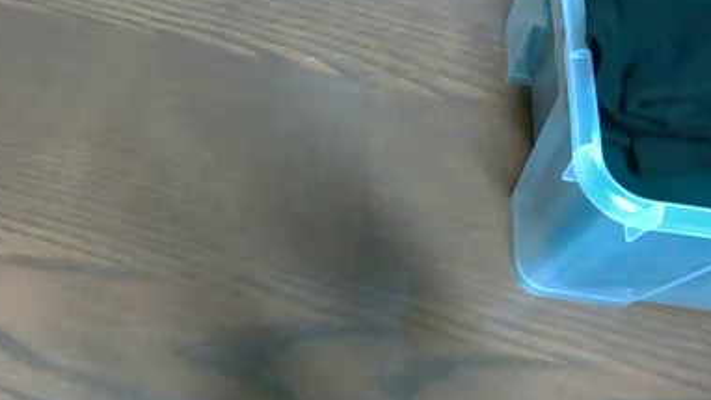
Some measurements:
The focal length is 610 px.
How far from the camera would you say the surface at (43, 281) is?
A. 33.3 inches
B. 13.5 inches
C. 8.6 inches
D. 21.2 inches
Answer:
B
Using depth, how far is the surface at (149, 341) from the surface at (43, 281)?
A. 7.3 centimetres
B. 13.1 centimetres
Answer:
A
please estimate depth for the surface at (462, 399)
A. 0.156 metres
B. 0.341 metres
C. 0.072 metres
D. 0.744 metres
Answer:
B
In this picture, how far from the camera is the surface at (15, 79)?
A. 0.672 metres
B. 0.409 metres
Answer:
B
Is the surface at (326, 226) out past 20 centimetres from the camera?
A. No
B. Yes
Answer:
B
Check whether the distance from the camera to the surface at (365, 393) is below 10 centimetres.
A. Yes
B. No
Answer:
B
